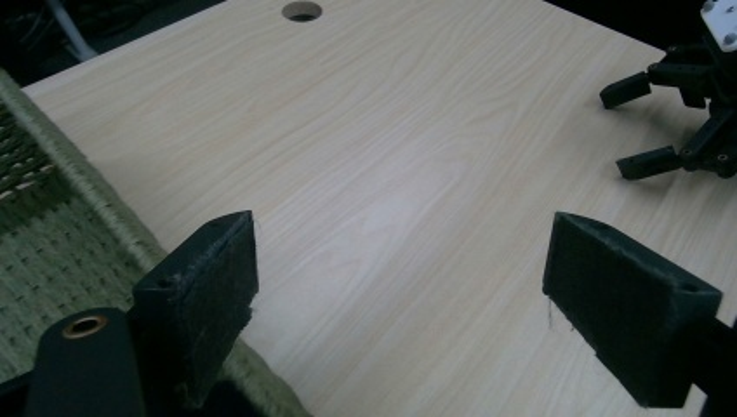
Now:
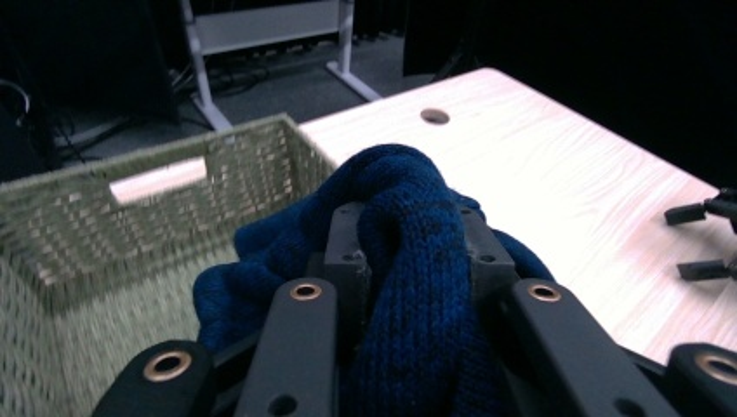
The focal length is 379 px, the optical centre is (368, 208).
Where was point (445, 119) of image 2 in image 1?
[317, 11]
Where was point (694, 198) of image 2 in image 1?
[636, 67]
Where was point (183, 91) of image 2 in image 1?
[49, 38]
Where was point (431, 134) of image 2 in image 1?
[296, 36]
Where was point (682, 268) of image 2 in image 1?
[622, 165]
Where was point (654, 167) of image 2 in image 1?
[587, 35]
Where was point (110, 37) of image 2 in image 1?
out of view
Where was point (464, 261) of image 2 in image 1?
on the gripper
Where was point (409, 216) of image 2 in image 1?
moved
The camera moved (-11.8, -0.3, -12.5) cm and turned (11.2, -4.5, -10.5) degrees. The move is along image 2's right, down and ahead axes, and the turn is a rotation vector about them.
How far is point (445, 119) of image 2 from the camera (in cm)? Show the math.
Same point in image 1: (317, 11)
Lens distortion: small
With the camera's turn undone = (317, 11) rotated by (-11.2, 4.5, 10.5) degrees = (377, 95)
Disparity in x = 377 - 445 = -68 px
Pixels from centre = 377 - 368 = 9 px
Depth = (focal length · move right - pixels from centre · move ahead) / disparity = (379 · (-11.8) - 9 · (-12.5)) / (-68) = (-4472.2 - (-112.5)) / (-68) = -4359.7 / (-68) = 64.1 cm
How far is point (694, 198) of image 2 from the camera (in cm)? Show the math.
Same point in image 1: (636, 67)
Lens distortion: small
With the camera's turn undone = (636, 67) rotated by (-11.2, 4.5, 10.5) degrees = (686, 194)
Disparity in x = 686 - 694 = -8 px, too small to triangulate
Depth ≈ 55.1 cm
